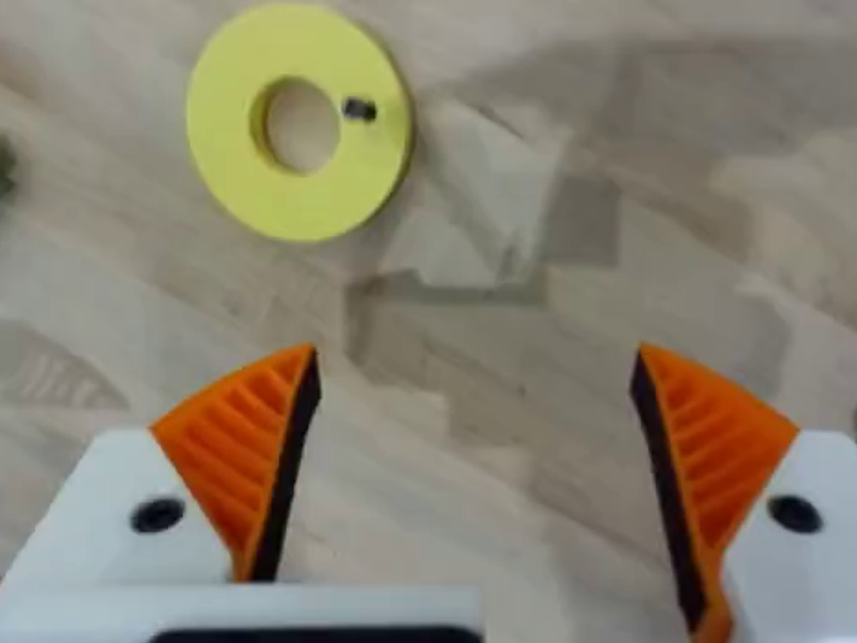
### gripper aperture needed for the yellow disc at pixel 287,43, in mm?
88

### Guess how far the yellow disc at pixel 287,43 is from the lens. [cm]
25.4

